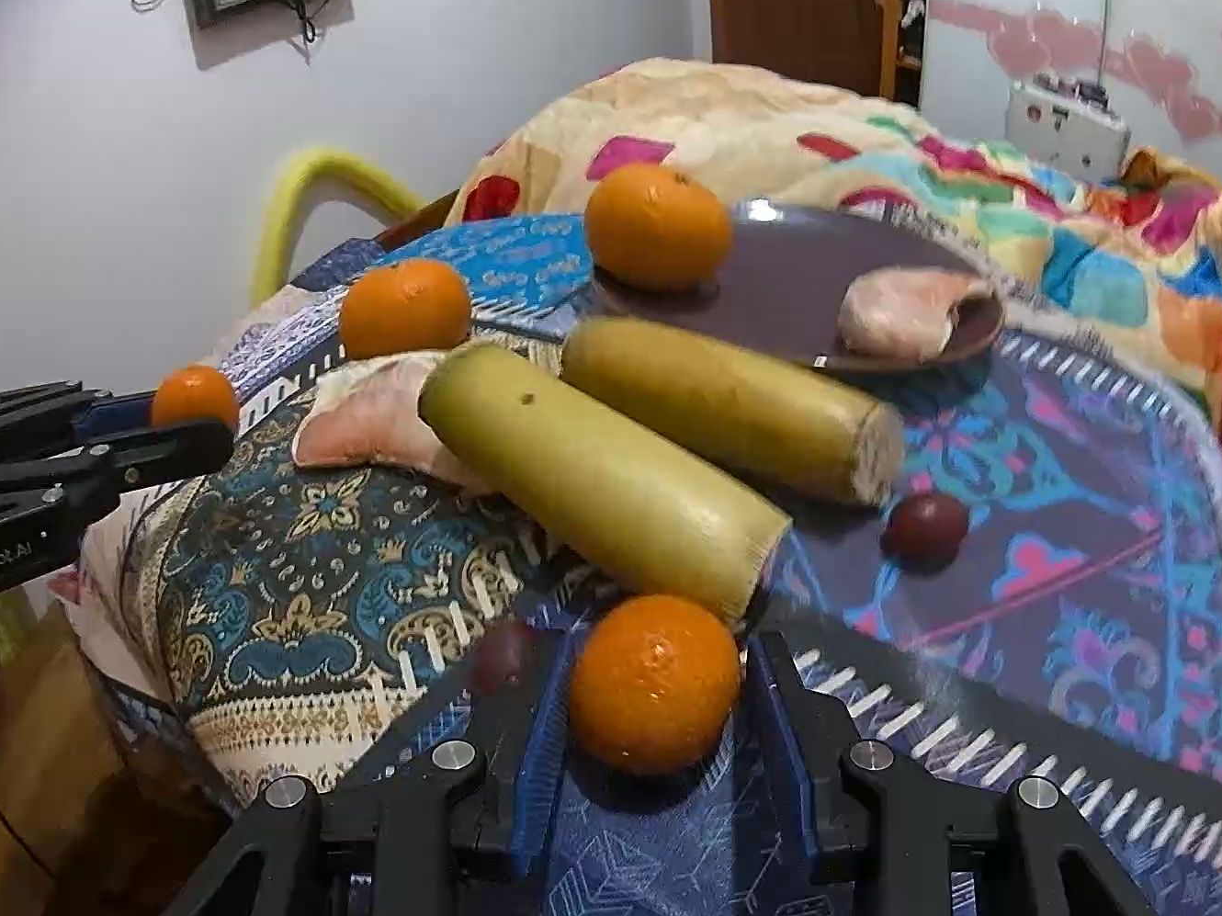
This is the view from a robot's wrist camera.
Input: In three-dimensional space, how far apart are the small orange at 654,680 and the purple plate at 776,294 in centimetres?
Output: 20.9 cm
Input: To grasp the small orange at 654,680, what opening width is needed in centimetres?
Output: 3.0 cm
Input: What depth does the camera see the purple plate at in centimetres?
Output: 25.0 cm
